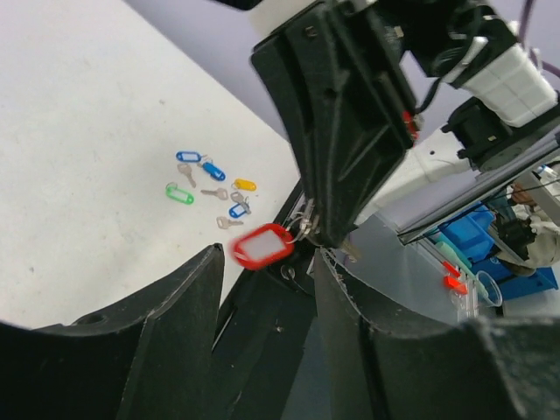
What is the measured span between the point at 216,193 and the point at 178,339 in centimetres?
55.4

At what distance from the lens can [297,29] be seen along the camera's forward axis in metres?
0.18

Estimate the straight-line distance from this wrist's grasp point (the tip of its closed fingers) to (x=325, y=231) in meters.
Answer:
0.05

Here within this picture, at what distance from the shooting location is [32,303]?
394mm

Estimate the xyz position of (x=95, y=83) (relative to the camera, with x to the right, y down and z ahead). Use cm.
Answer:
(-32.5, -23.2, 60.8)

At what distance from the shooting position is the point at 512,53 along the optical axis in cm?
29.1

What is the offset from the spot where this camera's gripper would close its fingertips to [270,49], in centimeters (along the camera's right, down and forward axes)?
(0.1, -11.0, 4.3)

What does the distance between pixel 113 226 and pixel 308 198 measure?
0.39 metres

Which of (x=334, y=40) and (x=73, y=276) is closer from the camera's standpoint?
(x=334, y=40)

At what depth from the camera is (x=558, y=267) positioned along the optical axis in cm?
244.0

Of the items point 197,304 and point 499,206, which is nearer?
point 197,304

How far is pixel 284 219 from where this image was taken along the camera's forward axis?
2.286ft

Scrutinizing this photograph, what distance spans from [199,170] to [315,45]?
48.9cm

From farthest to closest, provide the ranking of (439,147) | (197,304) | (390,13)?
1. (439,147)
2. (390,13)
3. (197,304)

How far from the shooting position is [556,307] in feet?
7.44

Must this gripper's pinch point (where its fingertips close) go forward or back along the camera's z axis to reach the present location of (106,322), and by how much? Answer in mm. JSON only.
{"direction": "back", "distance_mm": 79}

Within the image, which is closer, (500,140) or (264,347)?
(500,140)

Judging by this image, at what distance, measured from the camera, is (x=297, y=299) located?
1.990 ft

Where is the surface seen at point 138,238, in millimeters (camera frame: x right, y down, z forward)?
(-205, 36, 505)

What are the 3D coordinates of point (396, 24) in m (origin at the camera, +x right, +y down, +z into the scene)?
(0.080, -0.128, 0.229)

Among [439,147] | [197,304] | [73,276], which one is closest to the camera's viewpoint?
[197,304]

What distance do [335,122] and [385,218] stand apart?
0.77 m

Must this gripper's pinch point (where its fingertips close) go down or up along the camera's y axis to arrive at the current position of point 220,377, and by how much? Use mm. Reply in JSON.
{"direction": "down", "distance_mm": 206}

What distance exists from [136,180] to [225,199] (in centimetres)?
15.9

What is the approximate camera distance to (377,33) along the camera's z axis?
184 millimetres

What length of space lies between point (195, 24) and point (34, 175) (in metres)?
0.52

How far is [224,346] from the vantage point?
0.49 meters
